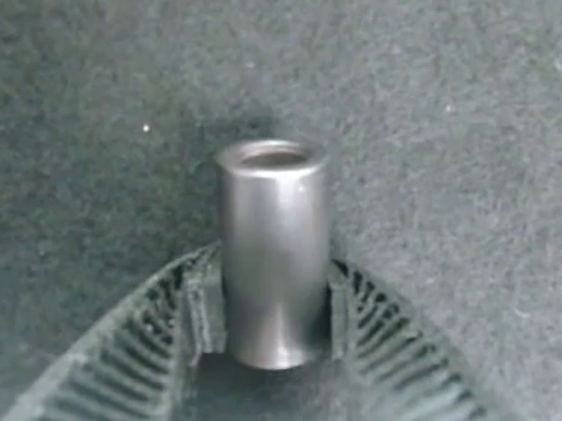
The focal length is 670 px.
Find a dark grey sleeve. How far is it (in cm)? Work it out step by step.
Position in the image: (271, 245)
Edges: (222, 257), (330, 252)
Apparent size = √((330 - 222)² + (257 - 252)²) = 108 px
True size ≈ 1.8 cm
Depth = focal length · true size / apparent size = 670 · 1.8 / 108 = 11.2 cm
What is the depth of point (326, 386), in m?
0.126
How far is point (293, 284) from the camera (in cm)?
11.2
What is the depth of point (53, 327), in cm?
12.4
